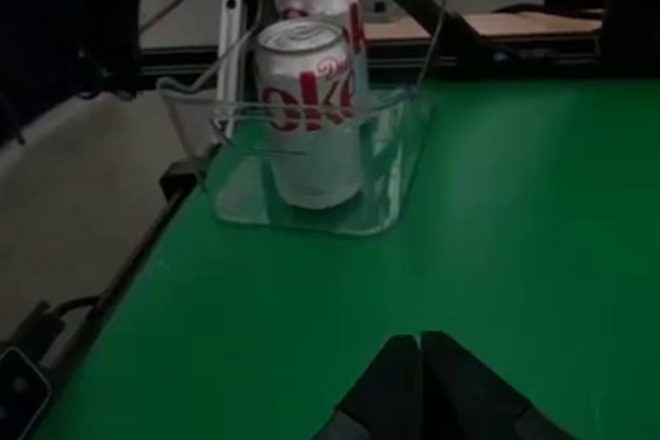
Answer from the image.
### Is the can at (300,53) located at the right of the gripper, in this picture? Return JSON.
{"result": false}

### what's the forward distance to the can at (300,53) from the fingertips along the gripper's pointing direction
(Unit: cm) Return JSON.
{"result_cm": 29.0}

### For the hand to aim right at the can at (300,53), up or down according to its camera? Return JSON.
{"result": "up"}

